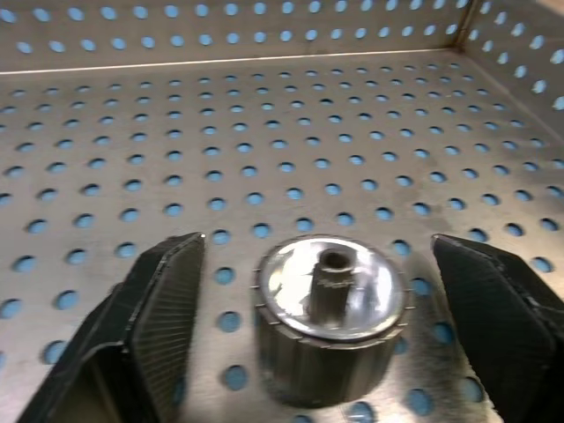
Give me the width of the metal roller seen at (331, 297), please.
It measures about 3.0 cm.
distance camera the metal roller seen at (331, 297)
Somewhere near 6.8 cm.
